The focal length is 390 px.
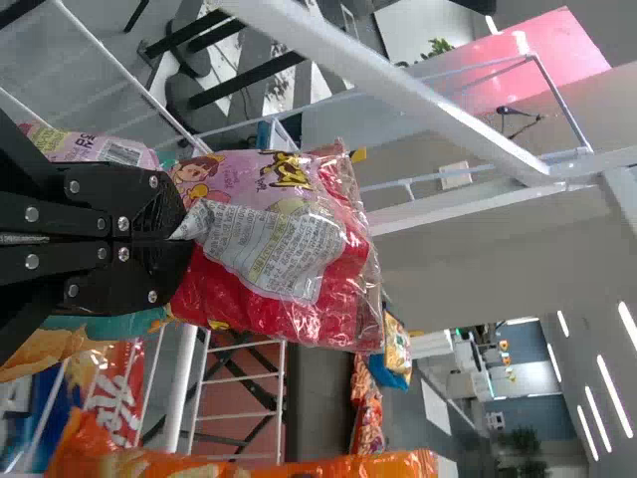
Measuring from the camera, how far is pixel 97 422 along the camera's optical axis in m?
0.258

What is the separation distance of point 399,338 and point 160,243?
1245 millimetres

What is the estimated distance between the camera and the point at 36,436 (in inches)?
9.51

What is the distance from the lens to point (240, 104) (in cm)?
250.3

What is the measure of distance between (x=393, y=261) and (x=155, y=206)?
143.6 cm

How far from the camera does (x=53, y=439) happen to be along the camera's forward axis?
0.246m

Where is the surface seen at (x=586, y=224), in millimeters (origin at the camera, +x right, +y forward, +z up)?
(879, 1295, 40)

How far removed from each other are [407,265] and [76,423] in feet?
4.487

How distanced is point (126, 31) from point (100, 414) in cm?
189.9

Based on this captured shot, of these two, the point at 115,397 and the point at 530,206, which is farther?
the point at 530,206

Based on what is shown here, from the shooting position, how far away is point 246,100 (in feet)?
8.573

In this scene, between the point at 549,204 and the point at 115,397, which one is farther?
the point at 549,204

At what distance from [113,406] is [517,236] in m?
1.371

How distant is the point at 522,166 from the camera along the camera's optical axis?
0.263 m

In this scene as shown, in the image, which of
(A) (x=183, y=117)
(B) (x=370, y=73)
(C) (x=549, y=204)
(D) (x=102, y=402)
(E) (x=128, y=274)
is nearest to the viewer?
(E) (x=128, y=274)

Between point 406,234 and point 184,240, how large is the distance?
1.446m

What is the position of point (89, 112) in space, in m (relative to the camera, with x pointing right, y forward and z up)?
(-0.866, 1.441, 0.463)

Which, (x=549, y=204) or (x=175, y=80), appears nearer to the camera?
(x=549, y=204)

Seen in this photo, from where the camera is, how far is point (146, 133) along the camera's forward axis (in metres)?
1.703

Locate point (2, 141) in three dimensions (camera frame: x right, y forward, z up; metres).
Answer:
(-0.076, 0.092, 0.023)

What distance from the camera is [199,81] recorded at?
6.966ft

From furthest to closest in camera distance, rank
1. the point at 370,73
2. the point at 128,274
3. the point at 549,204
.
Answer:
the point at 549,204 → the point at 370,73 → the point at 128,274

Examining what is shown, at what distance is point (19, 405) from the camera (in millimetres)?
243
